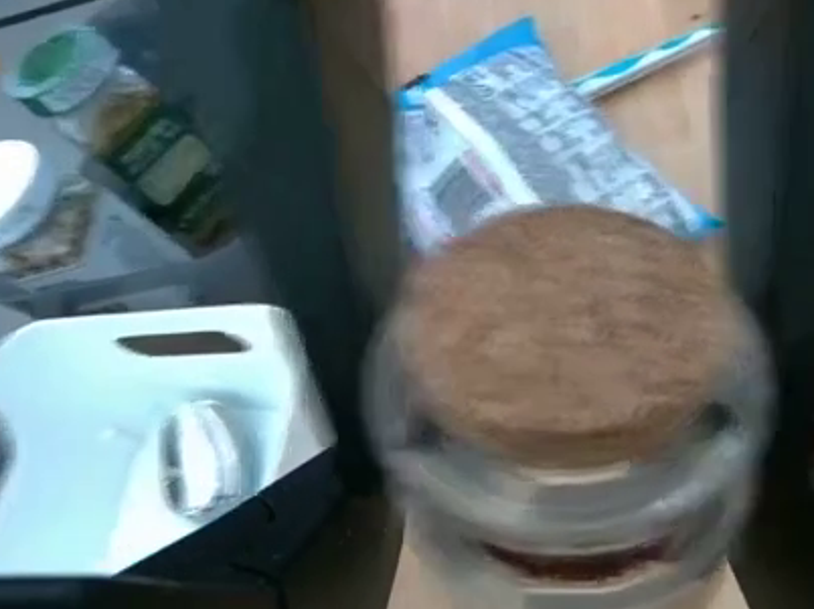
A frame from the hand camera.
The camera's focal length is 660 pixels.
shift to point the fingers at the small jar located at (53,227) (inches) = left by 7.2, then up by 0.0
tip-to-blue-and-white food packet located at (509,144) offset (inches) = left by 0.1, then up by 1.2, then forward by 7.2
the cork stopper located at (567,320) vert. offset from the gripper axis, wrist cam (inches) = up by 1.4
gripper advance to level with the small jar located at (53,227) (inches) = 6.1
